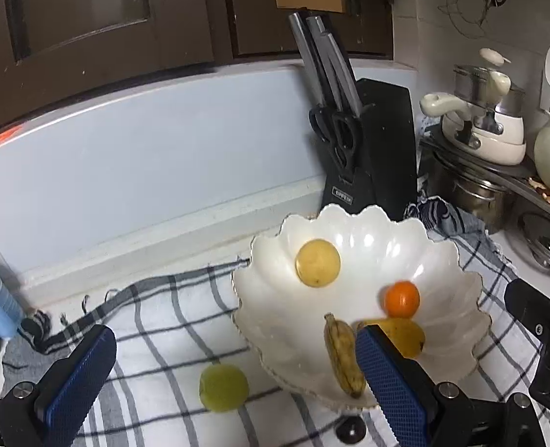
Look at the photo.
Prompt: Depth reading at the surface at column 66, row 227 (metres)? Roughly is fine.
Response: 0.34

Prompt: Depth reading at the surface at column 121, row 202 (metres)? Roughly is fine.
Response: 0.37

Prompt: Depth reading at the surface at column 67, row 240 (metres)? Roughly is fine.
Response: 0.35

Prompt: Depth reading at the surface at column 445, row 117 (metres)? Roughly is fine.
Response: 0.48

